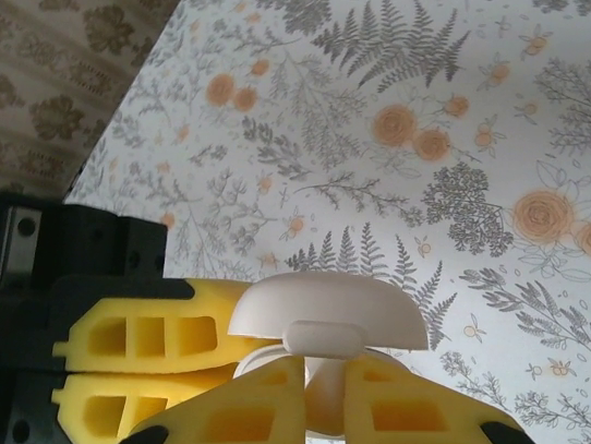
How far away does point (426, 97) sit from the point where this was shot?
0.375 m.
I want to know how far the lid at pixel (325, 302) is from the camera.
0.089 m.
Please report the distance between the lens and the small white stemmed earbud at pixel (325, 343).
0.087 m.
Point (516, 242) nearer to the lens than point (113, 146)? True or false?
True.
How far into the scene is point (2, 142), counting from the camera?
0.570 m.
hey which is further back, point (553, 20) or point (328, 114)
Point (328, 114).
